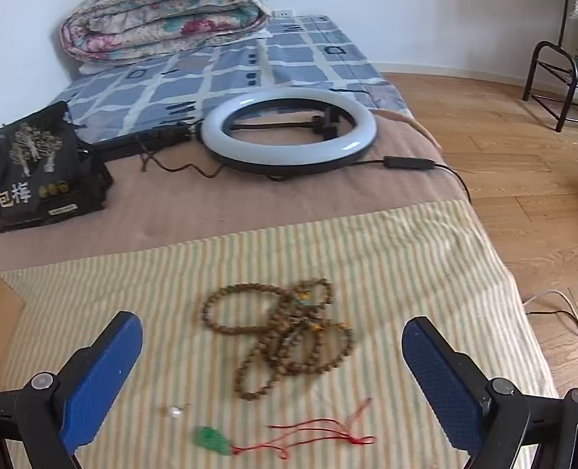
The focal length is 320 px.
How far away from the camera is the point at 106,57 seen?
0.851m

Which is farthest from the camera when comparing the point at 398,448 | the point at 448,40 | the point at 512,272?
the point at 448,40

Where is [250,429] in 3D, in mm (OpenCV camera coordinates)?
(-25, 142, 202)

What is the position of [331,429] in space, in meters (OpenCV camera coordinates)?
(0.032, 0.140, 0.200)

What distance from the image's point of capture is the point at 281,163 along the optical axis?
36.4 cm

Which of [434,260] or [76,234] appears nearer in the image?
[434,260]

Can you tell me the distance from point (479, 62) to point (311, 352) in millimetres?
1858

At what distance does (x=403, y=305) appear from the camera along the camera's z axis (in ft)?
0.858

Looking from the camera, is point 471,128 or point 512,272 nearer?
point 512,272

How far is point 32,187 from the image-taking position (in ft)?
1.084

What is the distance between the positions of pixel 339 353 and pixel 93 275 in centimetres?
26.0

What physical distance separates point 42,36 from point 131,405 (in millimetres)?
1155

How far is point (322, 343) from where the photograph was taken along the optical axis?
246mm

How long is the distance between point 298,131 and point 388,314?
0.992ft

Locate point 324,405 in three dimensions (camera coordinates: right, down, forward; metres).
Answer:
(0.027, 0.126, 0.213)

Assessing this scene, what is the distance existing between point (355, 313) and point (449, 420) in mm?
191

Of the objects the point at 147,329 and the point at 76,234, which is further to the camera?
the point at 76,234

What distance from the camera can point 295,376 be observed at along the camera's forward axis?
0.230 m

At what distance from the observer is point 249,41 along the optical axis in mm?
901

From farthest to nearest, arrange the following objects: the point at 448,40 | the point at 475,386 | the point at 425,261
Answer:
1. the point at 448,40
2. the point at 425,261
3. the point at 475,386

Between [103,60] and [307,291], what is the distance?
108.0 cm

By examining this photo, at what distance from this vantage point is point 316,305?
0.861 ft

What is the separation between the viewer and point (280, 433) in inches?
7.90
